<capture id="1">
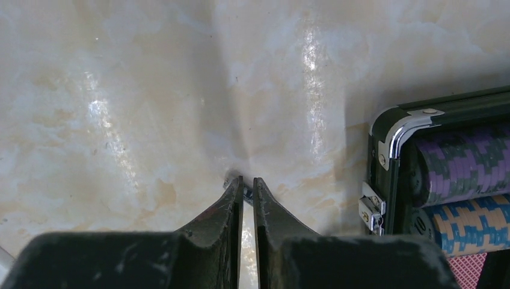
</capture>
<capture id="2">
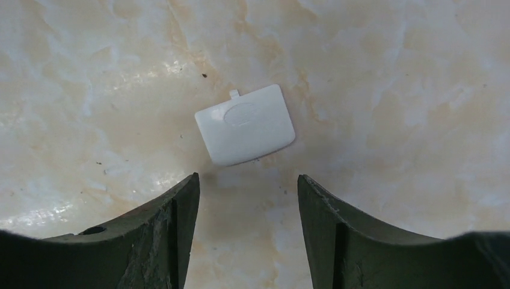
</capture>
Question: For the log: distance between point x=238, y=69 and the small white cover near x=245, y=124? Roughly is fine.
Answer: 3 centimeters

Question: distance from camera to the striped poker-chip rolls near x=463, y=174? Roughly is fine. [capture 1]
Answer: 13 centimeters

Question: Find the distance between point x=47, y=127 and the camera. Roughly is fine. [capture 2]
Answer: 14 centimeters

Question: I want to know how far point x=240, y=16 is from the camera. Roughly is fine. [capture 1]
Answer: 13 centimeters

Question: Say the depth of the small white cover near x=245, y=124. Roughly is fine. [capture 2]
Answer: 15 centimeters

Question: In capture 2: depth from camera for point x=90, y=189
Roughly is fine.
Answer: 16 centimeters

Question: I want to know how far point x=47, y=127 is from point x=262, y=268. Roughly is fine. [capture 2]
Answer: 16 centimeters

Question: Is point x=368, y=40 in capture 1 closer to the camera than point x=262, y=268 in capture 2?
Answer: Yes

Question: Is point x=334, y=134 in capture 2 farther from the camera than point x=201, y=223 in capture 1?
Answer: Yes

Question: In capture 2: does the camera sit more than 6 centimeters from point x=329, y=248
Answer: Yes

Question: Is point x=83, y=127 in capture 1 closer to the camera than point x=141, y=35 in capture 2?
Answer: No

